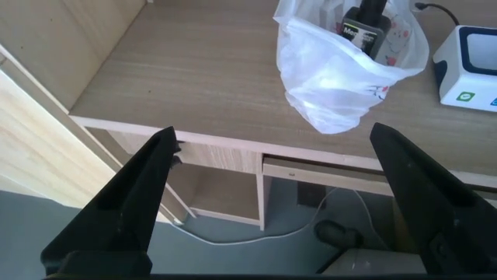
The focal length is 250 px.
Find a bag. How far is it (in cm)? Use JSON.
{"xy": [337, 82], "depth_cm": 32.1}
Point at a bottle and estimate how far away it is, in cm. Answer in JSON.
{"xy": [366, 26], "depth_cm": 34.7}
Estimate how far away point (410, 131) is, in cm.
37.7
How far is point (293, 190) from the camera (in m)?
1.073
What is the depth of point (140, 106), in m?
0.418
